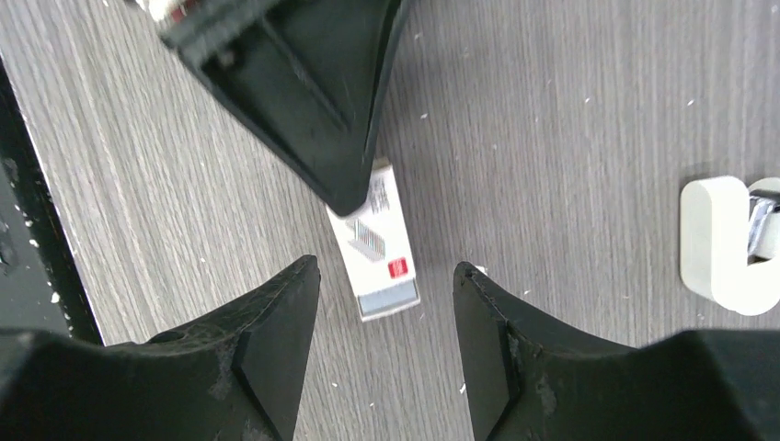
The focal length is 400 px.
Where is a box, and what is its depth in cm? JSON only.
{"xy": [372, 238], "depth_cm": 17.1}
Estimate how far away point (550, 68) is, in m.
0.183
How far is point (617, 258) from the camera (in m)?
0.207
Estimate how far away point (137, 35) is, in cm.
16.7
